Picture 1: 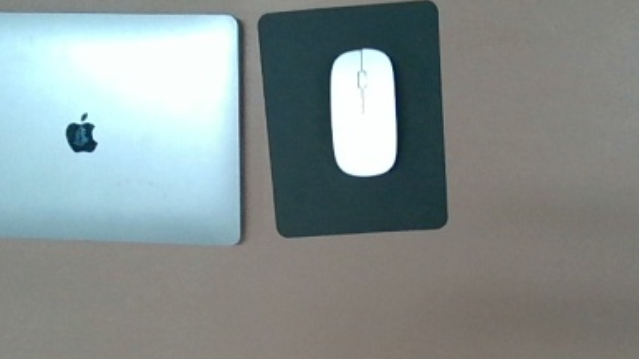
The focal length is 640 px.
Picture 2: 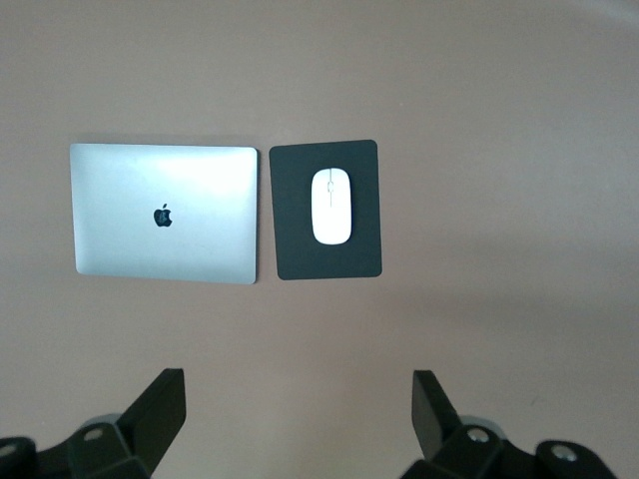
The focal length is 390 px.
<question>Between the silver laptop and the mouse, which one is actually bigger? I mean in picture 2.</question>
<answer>the silver laptop</answer>
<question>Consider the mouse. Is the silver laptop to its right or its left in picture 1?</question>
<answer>left</answer>
